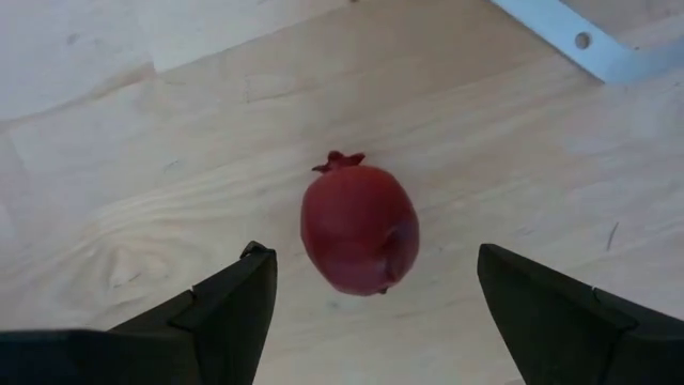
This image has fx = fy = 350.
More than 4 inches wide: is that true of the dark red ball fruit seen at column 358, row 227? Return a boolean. false
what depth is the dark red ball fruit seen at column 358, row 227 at approx. 0.120 meters
